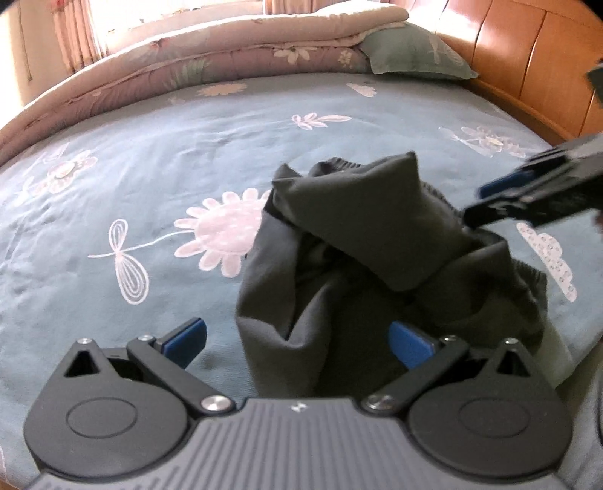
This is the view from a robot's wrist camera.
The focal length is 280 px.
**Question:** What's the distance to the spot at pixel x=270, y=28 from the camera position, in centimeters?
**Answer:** Around 68.6cm.

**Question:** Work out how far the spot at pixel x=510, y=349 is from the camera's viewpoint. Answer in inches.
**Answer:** Close to 2.8in.

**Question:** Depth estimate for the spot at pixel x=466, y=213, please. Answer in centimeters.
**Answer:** Its depth is about 17.1cm.

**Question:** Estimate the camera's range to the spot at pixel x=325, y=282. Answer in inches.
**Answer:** 7.5in from the camera.

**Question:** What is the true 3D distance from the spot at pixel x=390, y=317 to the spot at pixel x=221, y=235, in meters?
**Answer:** I'd say 0.186m.

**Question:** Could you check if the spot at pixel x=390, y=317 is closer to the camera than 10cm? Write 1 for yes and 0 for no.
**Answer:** 0

